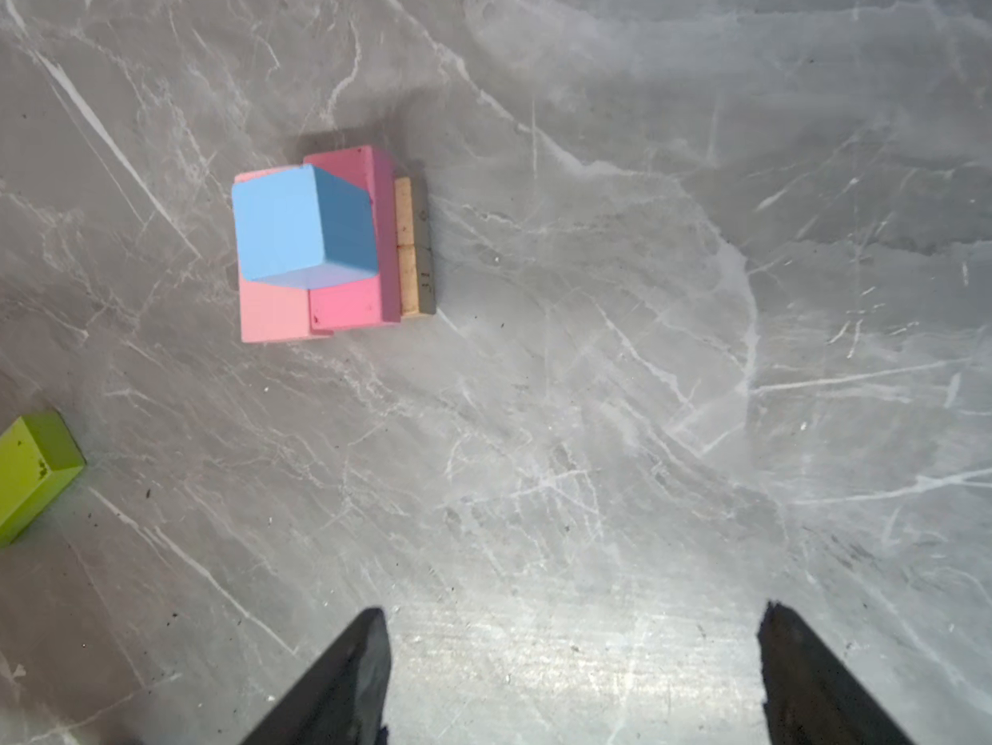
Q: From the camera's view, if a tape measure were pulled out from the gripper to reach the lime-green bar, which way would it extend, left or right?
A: Left.
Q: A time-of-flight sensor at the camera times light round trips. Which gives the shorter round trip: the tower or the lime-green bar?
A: The tower.
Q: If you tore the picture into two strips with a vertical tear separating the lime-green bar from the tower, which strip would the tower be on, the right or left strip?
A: Right.
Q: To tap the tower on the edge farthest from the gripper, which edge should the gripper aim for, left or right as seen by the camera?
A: Left.
